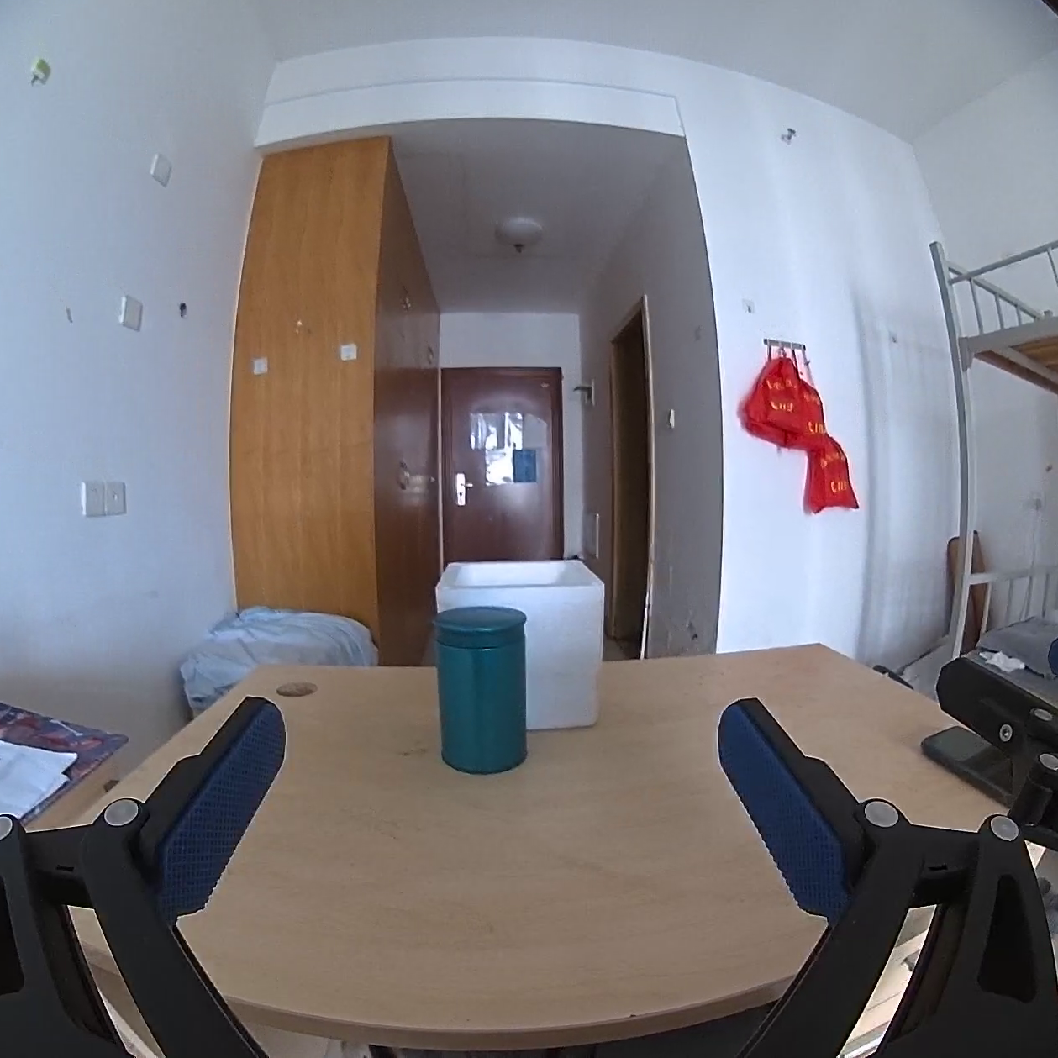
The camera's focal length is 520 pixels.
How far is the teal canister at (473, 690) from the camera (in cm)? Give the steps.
Real size ~ 7.8 cm
Edges: (439, 690), (525, 690)
Apparent size = 525 - 439 = 86 px
Distance = focal length * real size / apparent size = 520 * 7.8 / 86 = 47.2 cm
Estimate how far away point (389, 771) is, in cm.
45.0
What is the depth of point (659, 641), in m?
2.45
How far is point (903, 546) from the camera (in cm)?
179.2
